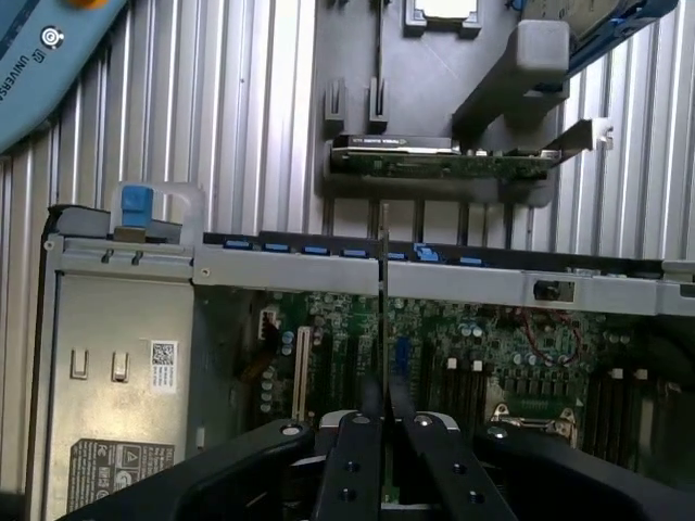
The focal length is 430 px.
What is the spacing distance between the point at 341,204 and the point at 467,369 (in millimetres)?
174

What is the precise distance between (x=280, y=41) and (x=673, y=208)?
378 millimetres

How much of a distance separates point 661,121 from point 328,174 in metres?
0.30

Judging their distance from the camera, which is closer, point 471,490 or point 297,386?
point 471,490

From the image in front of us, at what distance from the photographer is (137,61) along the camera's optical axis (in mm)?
366

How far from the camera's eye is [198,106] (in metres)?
0.37

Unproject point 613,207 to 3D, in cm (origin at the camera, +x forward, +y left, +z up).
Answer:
(37.7, -23.7, 5.1)

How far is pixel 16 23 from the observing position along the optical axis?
0.33m

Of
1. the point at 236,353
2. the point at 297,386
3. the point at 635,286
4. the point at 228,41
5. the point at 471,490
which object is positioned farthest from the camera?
the point at 228,41

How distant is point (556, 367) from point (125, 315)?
1.076 feet

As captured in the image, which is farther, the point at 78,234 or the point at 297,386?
the point at 297,386

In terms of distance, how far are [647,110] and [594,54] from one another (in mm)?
151

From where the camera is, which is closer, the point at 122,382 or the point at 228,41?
the point at 122,382

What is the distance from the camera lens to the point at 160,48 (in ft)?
1.20

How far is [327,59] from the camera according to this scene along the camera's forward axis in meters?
0.36

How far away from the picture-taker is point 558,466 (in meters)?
0.09

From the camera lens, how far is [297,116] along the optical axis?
36.9 centimetres

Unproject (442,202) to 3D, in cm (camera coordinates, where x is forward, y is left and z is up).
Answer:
(37.3, -8.4, 5.5)

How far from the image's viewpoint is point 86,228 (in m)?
0.23

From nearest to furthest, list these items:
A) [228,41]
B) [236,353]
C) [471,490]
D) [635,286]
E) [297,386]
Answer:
[471,490]
[635,286]
[236,353]
[297,386]
[228,41]

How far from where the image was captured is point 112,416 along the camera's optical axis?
20.6cm

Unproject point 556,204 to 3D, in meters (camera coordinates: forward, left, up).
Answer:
(0.376, -0.186, 0.054)

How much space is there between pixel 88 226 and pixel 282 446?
19.0cm
